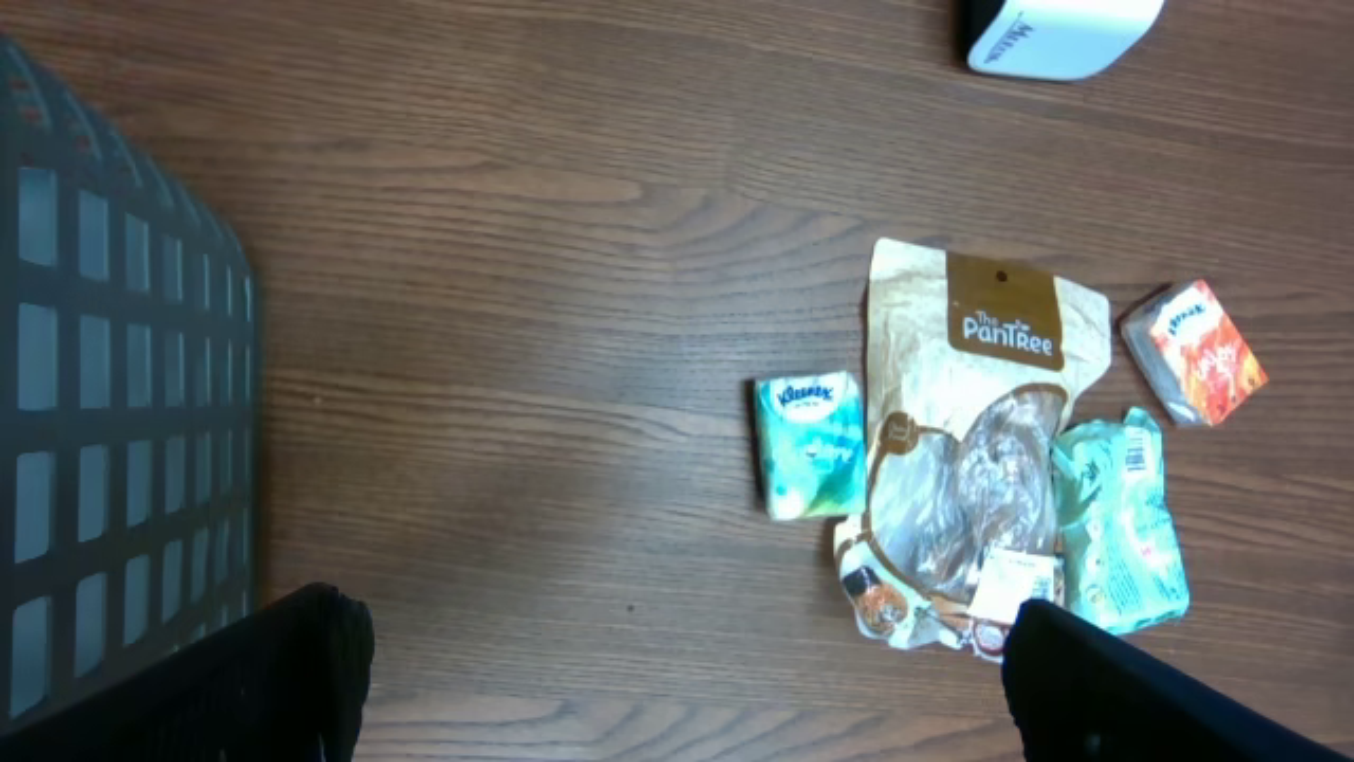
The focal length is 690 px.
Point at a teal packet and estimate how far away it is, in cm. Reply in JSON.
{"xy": [1122, 549], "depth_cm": 39.2}
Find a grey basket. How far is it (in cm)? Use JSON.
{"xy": [130, 348], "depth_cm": 20.3}
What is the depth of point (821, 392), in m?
0.358
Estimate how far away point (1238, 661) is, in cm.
43.1
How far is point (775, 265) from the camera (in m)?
0.392
